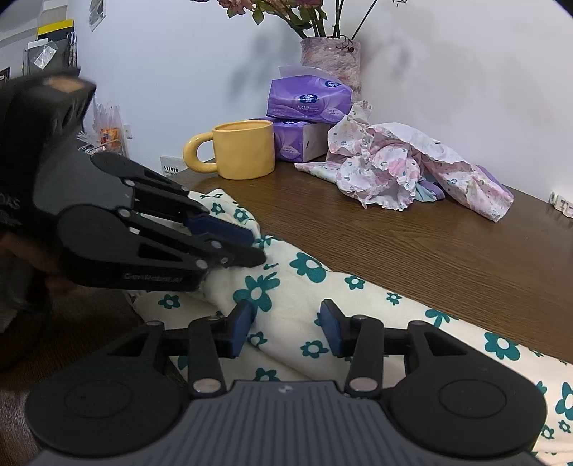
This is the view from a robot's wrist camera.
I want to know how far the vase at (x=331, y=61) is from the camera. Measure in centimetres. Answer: roughly 42.7 centimetres
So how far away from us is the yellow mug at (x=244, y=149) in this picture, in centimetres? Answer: roughly 36.5 centimetres
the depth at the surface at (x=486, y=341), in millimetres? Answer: roughly 129 millimetres
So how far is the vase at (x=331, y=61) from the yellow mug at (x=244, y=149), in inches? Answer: roughly 10.6 inches
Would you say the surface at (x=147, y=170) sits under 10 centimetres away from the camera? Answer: no
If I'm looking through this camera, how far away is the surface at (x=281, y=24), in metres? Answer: roughly 0.541 metres
